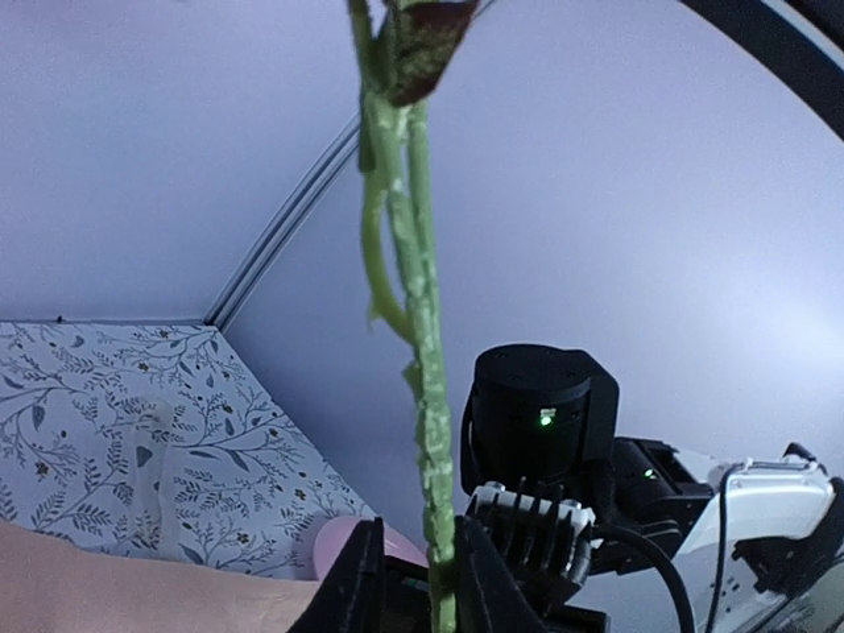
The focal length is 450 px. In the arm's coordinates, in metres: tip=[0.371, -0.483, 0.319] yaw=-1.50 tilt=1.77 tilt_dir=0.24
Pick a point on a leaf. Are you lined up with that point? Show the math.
Leaf: at (40, 414)
Spot straight below the gripper: below the picture
Offset right in the picture: about -0.220 m
Offset up in the picture: about 0.206 m
Picture right, in the arm's axes = (cos(yaw), sin(yaw)) = (cos(-1.50), sin(-1.50)) = (0.071, -0.997)
Picture up, in the arm's axes = (-sin(yaw), cos(yaw)) = (0.997, 0.071)
Move = offset right * picture right + offset up * picture up = -0.220 * (0.071, -0.997) + 0.206 * (0.997, 0.071) = (0.190, 0.234) m
New position = tip + move = (0.371, -0.483) + (0.190, 0.234) = (0.561, -0.249) m
Distance to move = sqrt(0.190^2 + 0.234^2) = 0.301 m
Lined up (within 0.02 m)? 0.301 >= 0.02, so no
